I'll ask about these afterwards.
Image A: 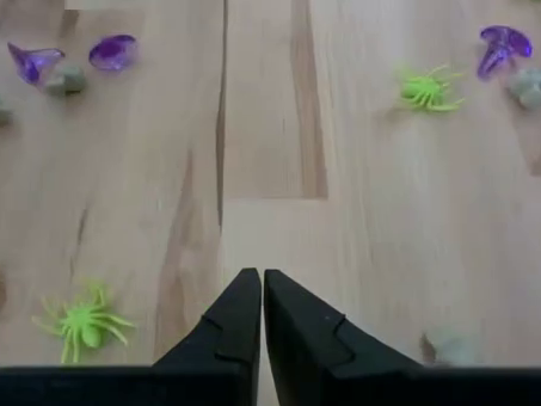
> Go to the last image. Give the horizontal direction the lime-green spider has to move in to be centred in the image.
left
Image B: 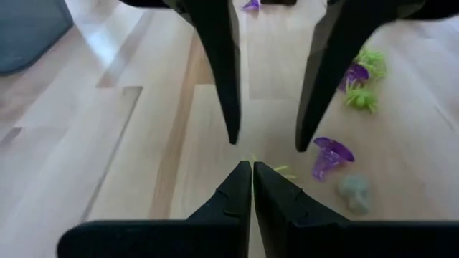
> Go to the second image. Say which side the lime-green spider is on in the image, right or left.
right
